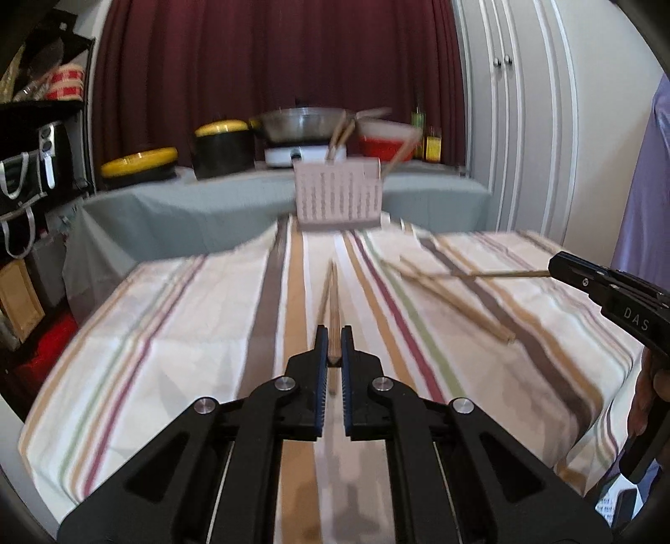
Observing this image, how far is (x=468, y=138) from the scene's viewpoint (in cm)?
99.2

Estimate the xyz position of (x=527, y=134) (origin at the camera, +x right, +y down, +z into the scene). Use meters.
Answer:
(0.703, -0.502, 0.647)

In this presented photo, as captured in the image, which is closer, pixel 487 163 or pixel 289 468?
pixel 289 468

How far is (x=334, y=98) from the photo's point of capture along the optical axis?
0.963 m

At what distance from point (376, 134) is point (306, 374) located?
0.762 meters

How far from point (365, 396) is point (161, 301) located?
367mm

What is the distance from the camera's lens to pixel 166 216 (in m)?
0.567

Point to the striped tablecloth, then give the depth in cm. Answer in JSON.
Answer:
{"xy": [176, 334], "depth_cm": 25.8}

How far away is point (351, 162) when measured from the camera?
0.478 m

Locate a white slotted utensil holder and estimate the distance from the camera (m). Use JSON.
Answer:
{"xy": [338, 193], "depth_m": 0.507}

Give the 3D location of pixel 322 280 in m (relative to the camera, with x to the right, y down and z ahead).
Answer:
(-0.019, 0.013, 0.371)

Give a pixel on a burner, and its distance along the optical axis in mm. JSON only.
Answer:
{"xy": [315, 155], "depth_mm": 648}

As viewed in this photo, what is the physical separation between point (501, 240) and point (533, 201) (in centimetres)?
42.8

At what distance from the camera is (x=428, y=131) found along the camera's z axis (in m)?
0.733

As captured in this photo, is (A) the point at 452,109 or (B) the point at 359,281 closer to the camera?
(B) the point at 359,281

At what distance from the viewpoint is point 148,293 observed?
1.104ft

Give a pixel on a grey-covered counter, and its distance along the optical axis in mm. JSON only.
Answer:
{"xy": [188, 205], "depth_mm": 575}

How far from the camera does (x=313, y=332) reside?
0.272 m

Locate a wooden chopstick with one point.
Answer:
(333, 305)

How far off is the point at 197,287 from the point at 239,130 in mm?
535

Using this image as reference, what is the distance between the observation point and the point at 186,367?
216mm

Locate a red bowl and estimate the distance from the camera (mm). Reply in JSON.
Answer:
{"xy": [387, 142], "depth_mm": 694}

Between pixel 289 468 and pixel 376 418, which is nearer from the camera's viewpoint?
pixel 376 418
